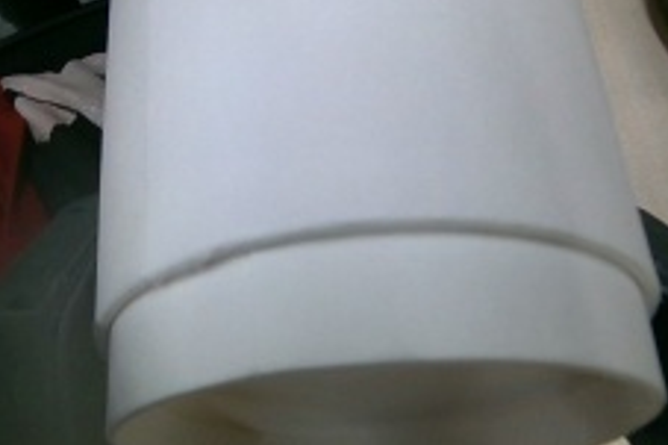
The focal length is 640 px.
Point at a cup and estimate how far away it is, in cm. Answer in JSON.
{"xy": [342, 134], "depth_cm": 5.3}
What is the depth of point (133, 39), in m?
0.069
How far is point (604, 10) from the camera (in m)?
0.188
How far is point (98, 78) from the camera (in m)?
0.348
